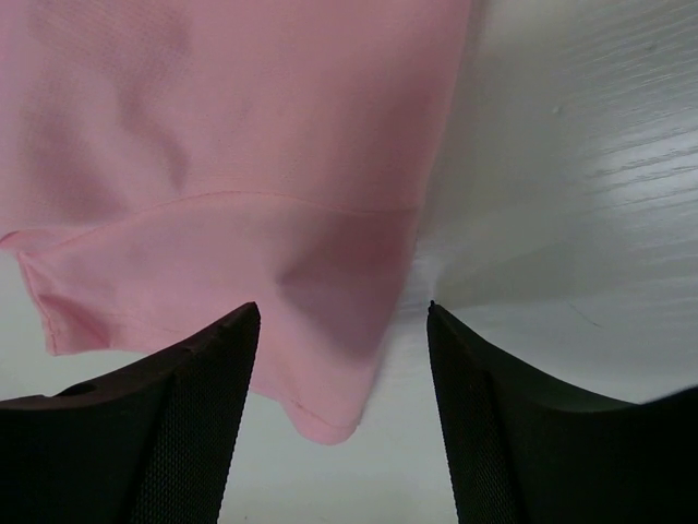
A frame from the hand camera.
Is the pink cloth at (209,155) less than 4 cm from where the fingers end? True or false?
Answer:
False.
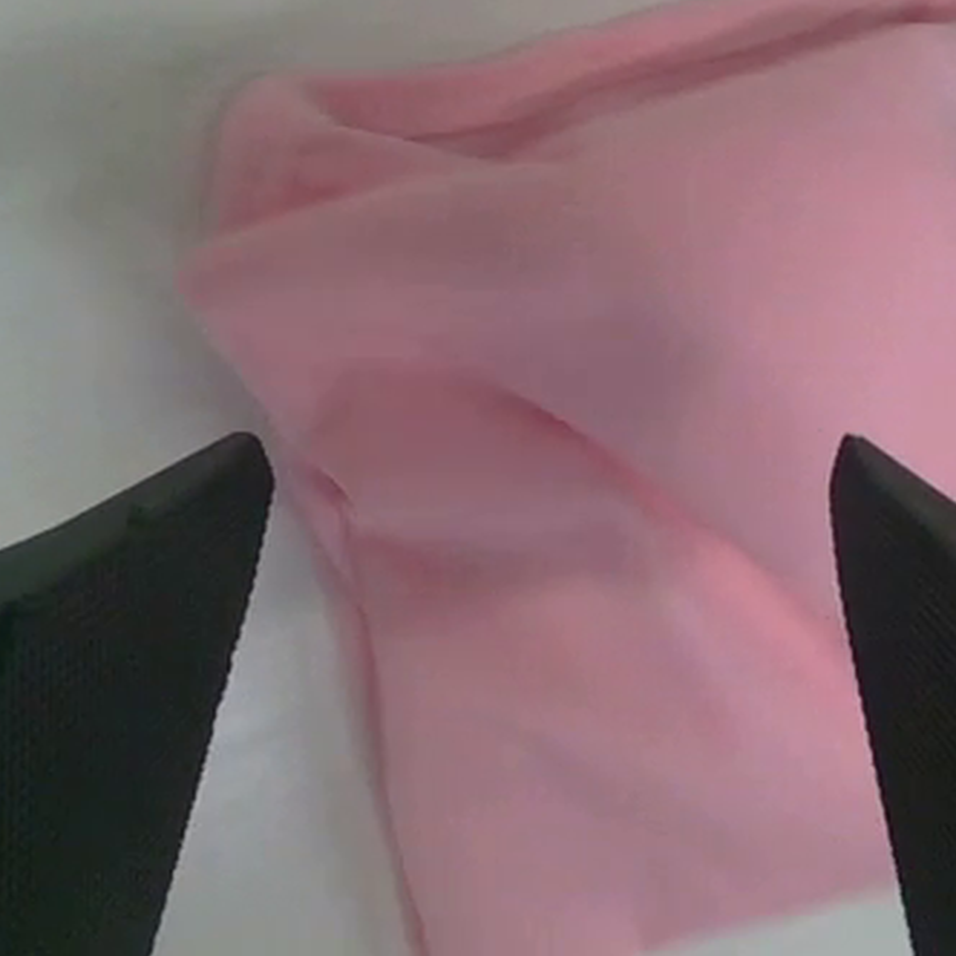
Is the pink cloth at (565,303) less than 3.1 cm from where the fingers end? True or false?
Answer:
False.
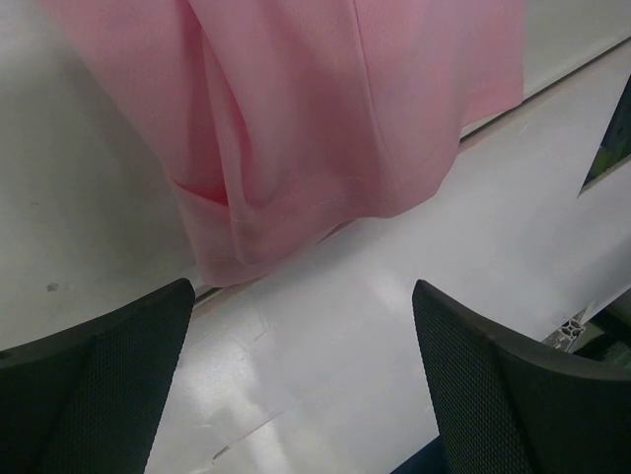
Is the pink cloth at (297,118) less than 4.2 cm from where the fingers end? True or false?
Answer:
False.
